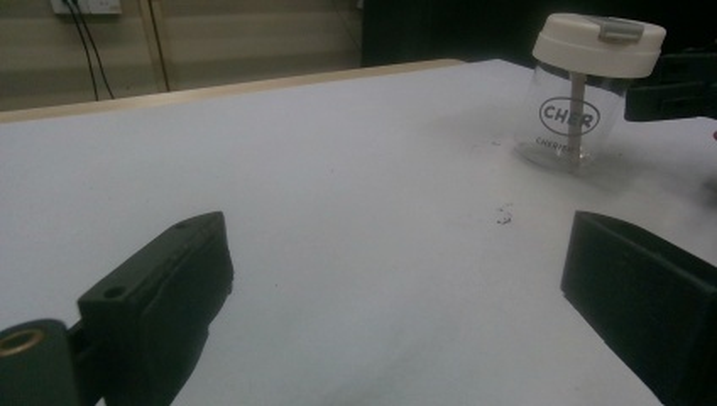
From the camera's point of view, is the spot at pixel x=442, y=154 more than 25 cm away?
yes
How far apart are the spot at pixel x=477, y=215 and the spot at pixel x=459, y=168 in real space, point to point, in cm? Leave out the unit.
6.7
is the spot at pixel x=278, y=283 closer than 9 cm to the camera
no
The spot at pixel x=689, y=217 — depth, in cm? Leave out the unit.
27.3
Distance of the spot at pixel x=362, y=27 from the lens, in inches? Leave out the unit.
64.7
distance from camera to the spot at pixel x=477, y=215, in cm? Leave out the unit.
25.3
